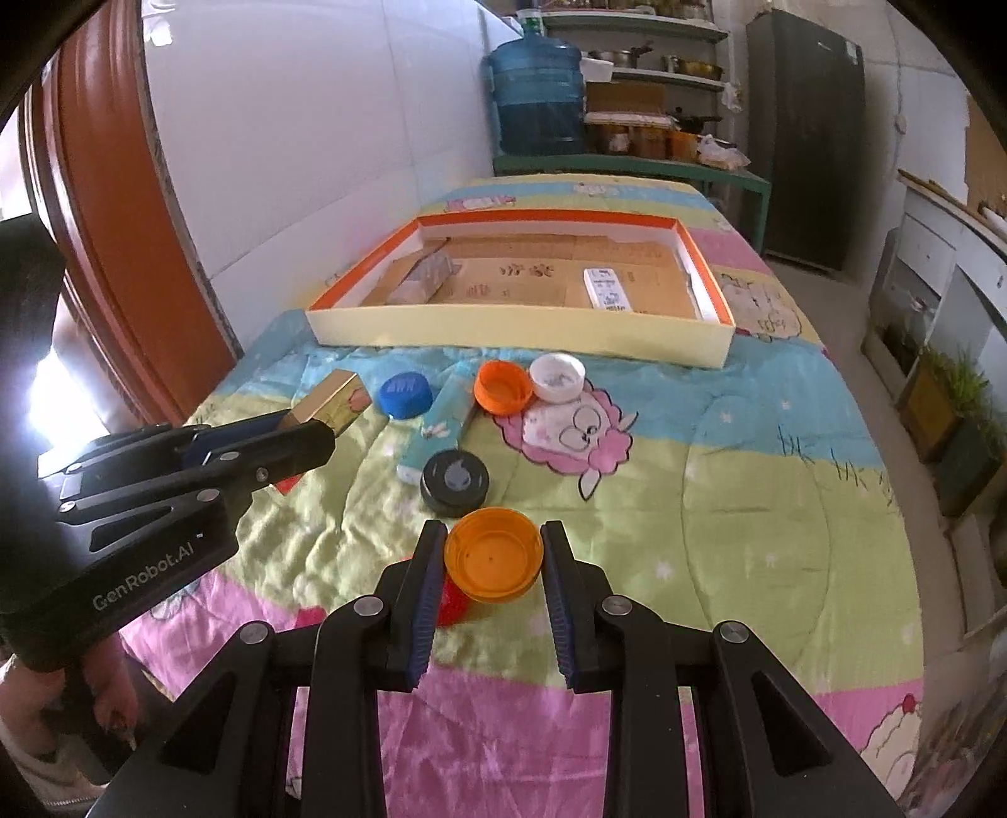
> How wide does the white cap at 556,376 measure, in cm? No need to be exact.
about 3 cm
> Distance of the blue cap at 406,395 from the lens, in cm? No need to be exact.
about 21 cm
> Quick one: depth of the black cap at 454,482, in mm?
about 163 mm
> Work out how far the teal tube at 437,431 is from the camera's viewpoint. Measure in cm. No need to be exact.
about 19 cm
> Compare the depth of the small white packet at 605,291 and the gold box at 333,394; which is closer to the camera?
the gold box
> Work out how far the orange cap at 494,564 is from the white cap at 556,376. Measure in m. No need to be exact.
about 0.14 m
